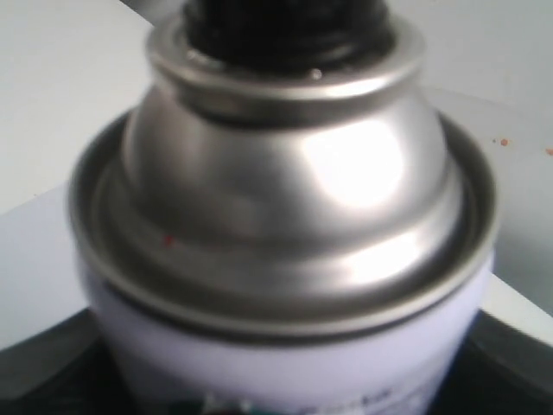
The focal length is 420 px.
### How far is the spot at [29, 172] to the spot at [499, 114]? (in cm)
47 cm

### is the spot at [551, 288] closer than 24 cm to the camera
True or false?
false

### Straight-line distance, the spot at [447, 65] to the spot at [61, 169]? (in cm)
41 cm

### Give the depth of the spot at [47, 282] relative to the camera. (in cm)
37 cm

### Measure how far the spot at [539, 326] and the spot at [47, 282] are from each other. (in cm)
45 cm

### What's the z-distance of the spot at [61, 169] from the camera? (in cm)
46 cm

